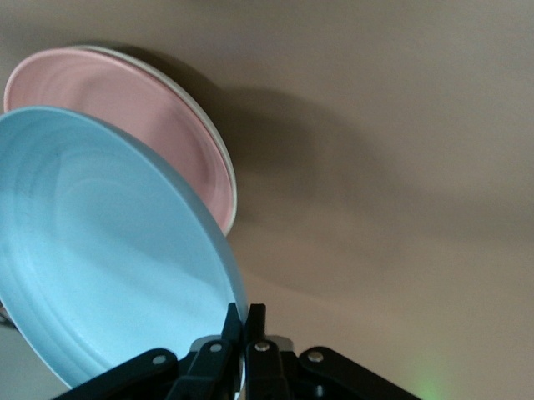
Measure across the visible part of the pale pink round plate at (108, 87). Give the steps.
Real size ≈ 16.3 cm
Edge pixels: (24, 60), (234, 177)
Size in pixels = √((234 − 24)² + (177 − 60)²) = 240 px
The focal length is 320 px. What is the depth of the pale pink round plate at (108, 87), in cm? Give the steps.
Depth = focal length × real size ÷ size in pixels = 320 × 16.3 ÷ 240 = 21.7 cm
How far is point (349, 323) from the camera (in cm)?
35.0
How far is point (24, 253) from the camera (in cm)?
21.8
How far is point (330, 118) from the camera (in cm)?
22.1
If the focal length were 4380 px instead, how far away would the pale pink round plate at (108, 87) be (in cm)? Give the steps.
Depth = focal length × real size ÷ size in pixels = 4380 × 16.3 ÷ 240 = 297.5 cm
